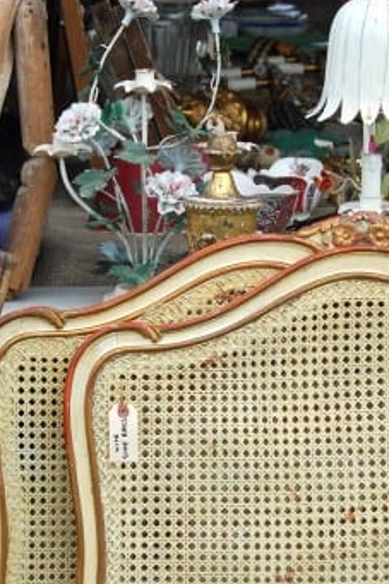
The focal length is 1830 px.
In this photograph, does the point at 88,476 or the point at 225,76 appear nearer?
the point at 88,476

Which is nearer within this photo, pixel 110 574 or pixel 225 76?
pixel 110 574

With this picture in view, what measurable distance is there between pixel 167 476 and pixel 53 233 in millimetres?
1040

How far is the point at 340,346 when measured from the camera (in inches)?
99.3

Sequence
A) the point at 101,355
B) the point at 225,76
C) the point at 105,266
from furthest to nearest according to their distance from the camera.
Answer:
the point at 225,76 → the point at 105,266 → the point at 101,355

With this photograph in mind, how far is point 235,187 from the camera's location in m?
2.89

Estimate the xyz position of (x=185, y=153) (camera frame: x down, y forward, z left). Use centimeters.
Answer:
(-23, 299, 1)

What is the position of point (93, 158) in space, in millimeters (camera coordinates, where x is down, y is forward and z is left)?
(-236, 3229, 178)

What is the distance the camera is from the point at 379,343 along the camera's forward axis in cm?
252

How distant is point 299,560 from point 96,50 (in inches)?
50.0

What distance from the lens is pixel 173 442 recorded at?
252 centimetres

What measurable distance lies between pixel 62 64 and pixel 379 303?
148 centimetres

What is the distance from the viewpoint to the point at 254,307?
251 cm

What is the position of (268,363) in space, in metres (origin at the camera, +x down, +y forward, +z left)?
(0.10, 2.52, -0.10)

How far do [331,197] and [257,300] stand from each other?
3.19ft

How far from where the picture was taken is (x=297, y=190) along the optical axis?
131 inches

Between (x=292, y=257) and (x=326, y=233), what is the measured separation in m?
0.07

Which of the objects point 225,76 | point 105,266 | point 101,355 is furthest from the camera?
point 225,76

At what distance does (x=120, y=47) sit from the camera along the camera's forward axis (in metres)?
3.54

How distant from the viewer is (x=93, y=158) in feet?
10.6

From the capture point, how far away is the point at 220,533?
253 centimetres

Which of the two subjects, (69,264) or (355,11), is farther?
(69,264)

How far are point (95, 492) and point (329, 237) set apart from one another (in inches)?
19.1
